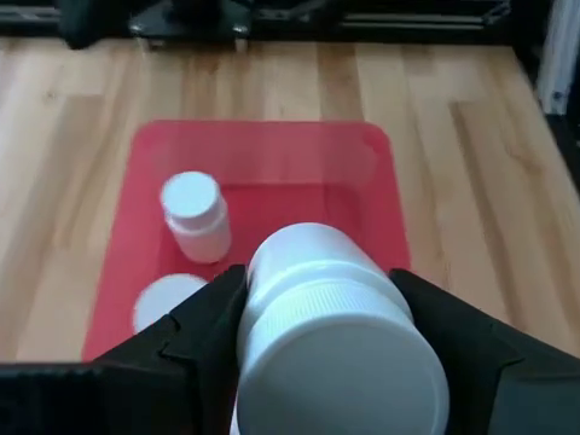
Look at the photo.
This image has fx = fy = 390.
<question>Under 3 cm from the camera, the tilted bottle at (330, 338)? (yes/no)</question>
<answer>No</answer>
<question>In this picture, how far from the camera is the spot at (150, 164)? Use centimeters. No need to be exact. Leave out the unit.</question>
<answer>29</answer>
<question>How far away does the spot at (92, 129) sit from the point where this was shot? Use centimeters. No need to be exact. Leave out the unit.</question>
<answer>37</answer>
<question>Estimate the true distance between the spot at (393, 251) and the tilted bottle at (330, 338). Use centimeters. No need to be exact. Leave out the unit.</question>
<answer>21</answer>
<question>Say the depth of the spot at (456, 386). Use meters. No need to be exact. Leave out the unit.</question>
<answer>0.07</answer>
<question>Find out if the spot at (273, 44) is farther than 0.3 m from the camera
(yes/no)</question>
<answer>Yes</answer>
